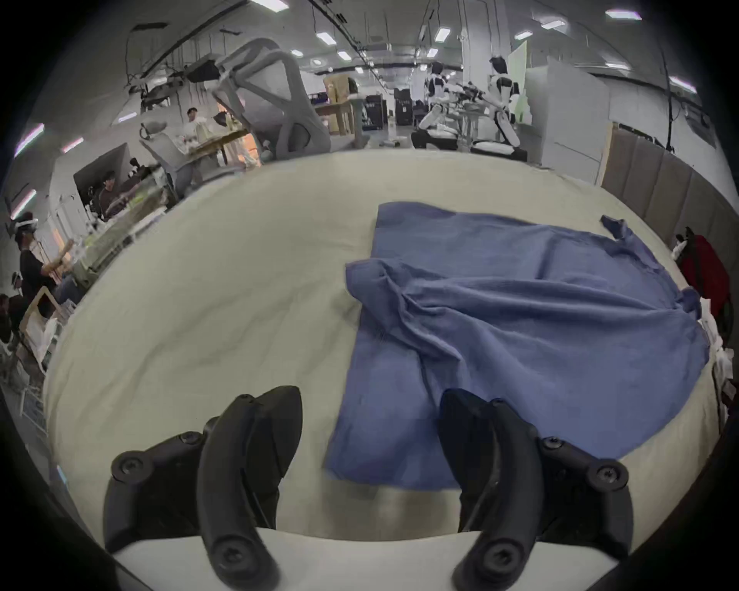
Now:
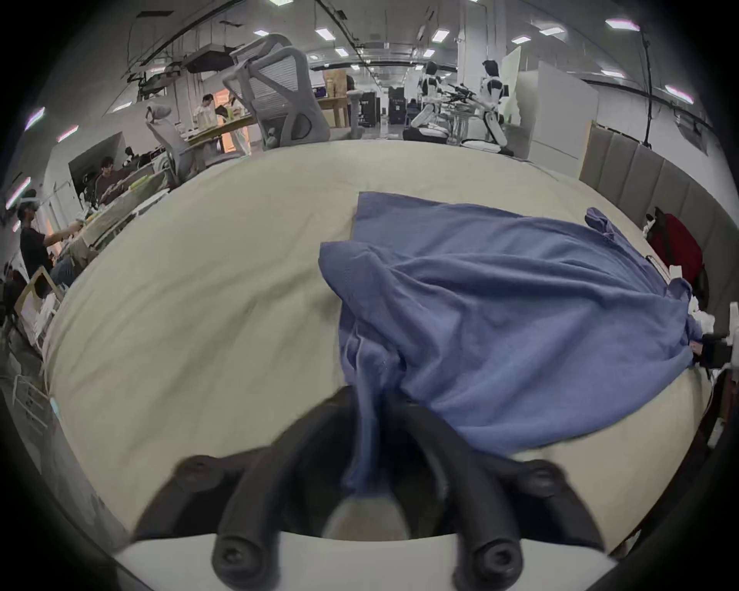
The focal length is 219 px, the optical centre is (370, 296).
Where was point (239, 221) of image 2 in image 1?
[199, 301]
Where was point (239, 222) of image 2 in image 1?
[197, 305]
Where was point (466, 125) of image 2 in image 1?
[476, 125]
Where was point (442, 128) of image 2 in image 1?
[451, 129]
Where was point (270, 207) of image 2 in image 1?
[235, 278]
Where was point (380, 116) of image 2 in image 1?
[387, 118]
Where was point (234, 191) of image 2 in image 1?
[209, 235]
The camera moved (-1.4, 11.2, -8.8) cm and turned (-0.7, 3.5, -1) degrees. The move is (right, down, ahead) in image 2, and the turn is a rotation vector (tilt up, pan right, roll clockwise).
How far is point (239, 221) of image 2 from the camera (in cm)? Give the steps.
Match in image 1: (199, 301)
Lens distortion: too large to triangulate
Depth by eye ≈ 27.7 cm
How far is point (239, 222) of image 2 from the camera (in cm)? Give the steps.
Match in image 1: (197, 305)
Lens distortion: too large to triangulate
Depth by eye ≈ 27.3 cm
